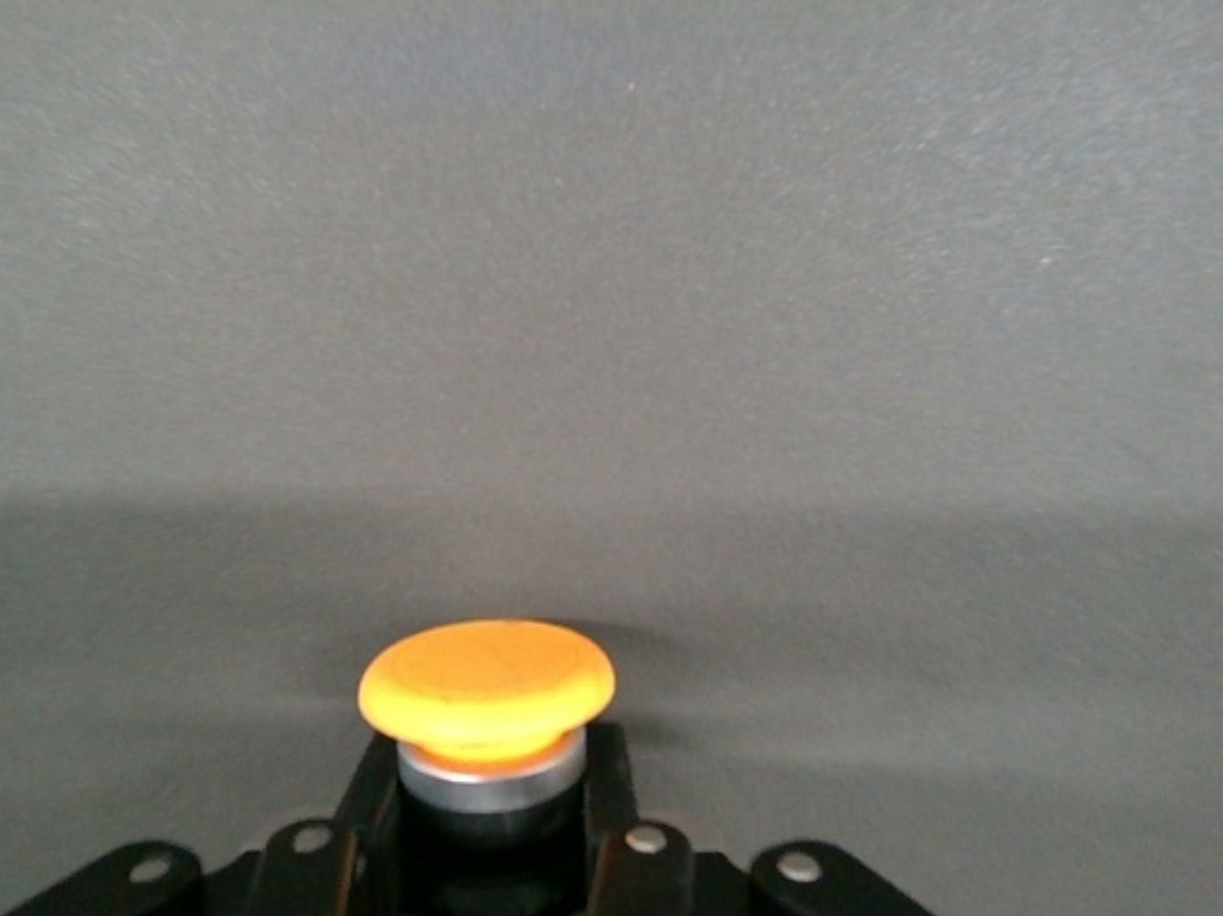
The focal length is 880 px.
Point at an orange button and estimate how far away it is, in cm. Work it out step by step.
Position in the image: (479, 693)
Opposite edges: (358, 694), (611, 694)
Apparent size = 611 - 358 = 253 px
Real size ~ 3.9 cm
Depth = focal length * real size / apparent size = 880 * 3.9 / 253 = 13.6 cm
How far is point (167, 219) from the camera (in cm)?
15.4
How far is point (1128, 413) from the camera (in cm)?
15.6
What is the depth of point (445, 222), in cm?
15.3
